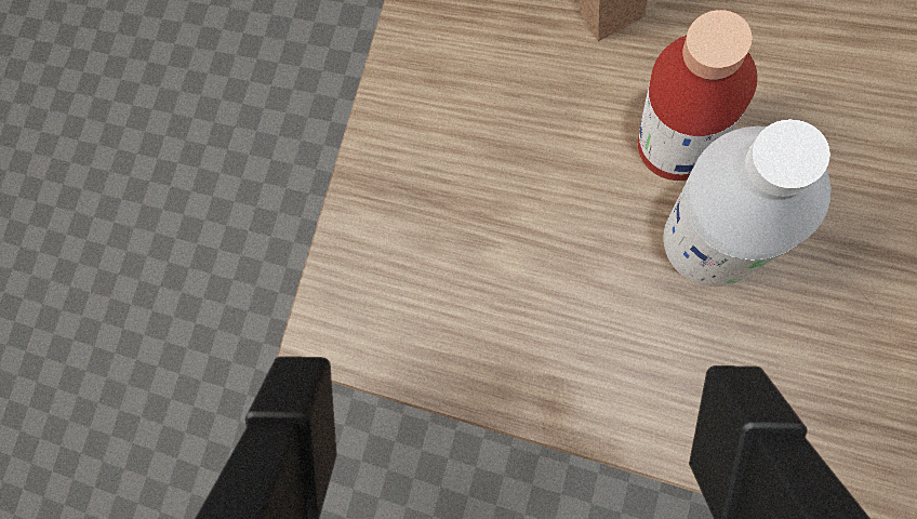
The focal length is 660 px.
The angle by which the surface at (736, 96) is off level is 63 degrees.
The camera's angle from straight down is 15 degrees.
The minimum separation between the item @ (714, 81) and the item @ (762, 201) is 1.1 centimeters.
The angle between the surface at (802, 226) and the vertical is 30 degrees.
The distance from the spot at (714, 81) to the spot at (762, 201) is 7.4 centimeters.
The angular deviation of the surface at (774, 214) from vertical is 30 degrees.
